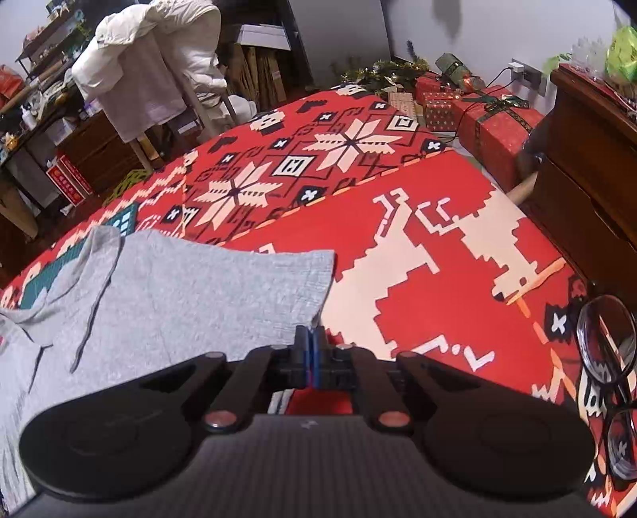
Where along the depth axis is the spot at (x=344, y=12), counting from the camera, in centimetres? 113.4 centimetres
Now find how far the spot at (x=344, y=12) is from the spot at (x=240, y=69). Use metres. 0.647 metres
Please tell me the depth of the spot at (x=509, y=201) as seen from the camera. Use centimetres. 18.7 centimetres
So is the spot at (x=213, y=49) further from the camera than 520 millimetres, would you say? yep
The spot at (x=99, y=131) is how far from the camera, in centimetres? 133.9 centimetres
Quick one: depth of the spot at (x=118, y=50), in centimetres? 54.5 centimetres
